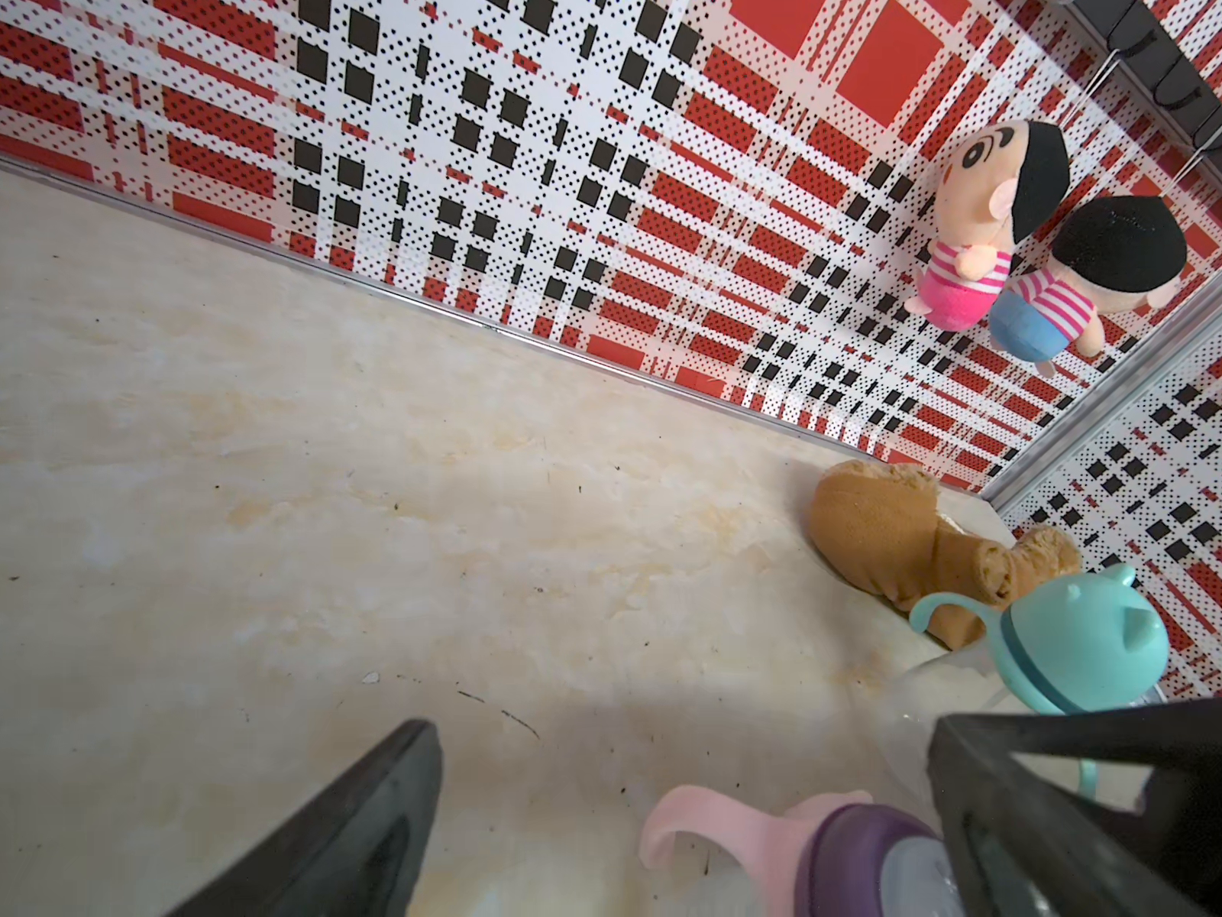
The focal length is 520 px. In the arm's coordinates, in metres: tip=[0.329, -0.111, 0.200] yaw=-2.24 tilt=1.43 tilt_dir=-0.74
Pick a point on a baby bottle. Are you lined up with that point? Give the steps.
Baby bottle: pixel (1073, 654)
Going straight down, the gripper lands: below the picture
Error right in the picture ≈ 0.255 m
Error up in the picture ≈ 0.118 m
Picture right, in the arm's axes = (cos(yaw), sin(yaw)) = (cos(-2.24), sin(-2.24)) = (-0.620, -0.784)
Picture up, in the arm's axes = (-sin(yaw), cos(yaw)) = (0.784, -0.620)
Move = error right × picture right + error up × picture up = 0.255 × (-0.620, -0.784) + 0.118 × (0.784, -0.620) = (-0.066, -0.273) m
Goal = tip + move = (0.329, -0.111) + (-0.066, -0.273) = (0.263, -0.384) m
Distance to move = √((-0.066)² + (-0.273)²) = 0.281 m
Lined up (within 0.02 m)? 0.281 ≥ 0.02, so no
